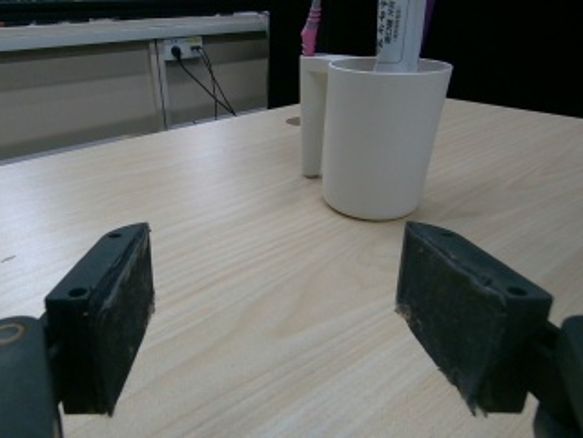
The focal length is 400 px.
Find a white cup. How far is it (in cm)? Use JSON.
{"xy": [385, 104], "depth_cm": 23.1}
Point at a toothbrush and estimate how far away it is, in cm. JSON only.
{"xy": [312, 22], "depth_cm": 29.1}
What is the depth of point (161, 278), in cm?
22.4
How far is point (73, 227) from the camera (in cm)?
28.0
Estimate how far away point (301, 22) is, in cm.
136.6
